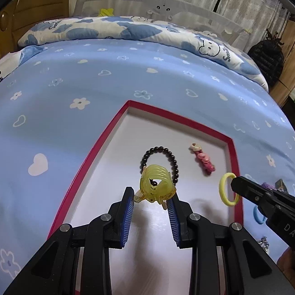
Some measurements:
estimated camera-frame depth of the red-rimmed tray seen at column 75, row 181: 132 mm
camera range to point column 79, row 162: 176 mm
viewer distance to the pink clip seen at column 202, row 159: 210 mm
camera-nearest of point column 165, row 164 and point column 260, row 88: Point column 165, row 164
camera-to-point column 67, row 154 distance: 179 mm
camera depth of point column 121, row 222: 75 mm
